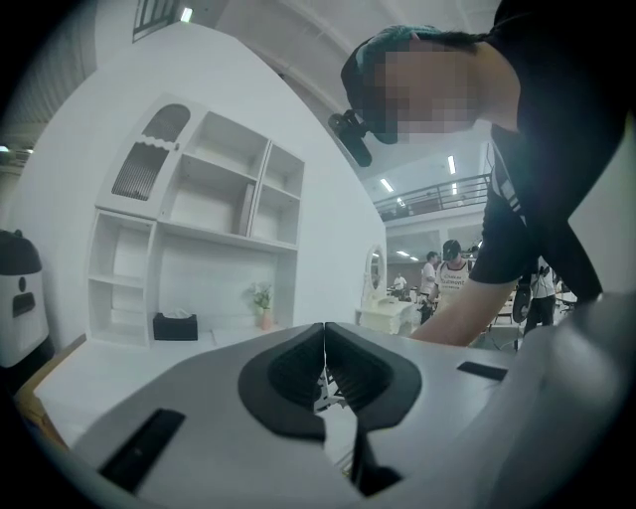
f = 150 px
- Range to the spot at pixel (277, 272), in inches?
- 37.7 inches
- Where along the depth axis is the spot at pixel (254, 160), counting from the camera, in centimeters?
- 86.7 centimeters
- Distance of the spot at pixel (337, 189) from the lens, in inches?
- 64.4 inches
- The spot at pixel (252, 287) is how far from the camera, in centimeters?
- 79.9 centimeters
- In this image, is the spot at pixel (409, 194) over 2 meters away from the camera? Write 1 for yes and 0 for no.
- 1
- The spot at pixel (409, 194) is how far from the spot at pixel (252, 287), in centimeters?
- 510.4 centimeters
